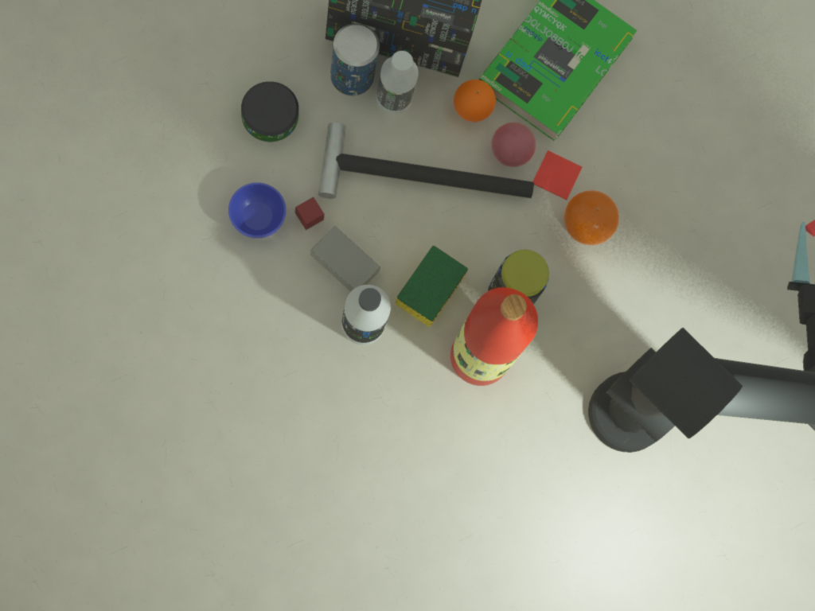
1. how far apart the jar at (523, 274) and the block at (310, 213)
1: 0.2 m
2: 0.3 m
2
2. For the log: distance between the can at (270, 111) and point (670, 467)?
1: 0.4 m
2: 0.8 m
2
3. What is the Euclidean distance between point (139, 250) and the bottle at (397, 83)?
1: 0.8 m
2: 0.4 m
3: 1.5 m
2
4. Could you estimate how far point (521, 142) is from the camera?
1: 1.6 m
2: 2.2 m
2
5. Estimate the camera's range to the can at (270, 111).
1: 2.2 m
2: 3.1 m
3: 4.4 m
1
